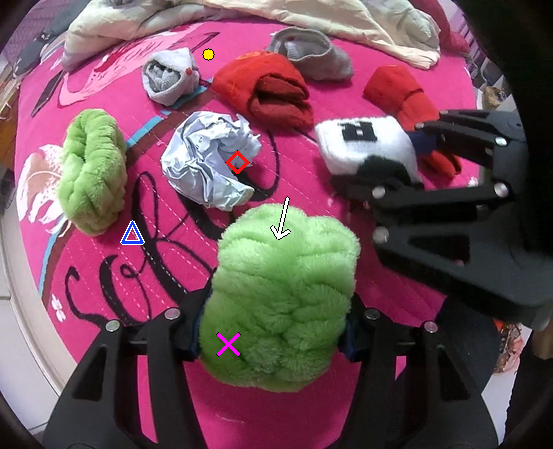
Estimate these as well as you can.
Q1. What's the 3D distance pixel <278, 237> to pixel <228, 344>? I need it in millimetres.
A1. 43

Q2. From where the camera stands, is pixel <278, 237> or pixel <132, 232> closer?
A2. pixel <278, 237>

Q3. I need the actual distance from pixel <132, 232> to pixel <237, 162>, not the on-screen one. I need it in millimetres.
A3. 97

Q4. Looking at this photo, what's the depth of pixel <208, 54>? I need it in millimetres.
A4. 200

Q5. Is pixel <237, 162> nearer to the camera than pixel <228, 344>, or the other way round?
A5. pixel <228, 344>

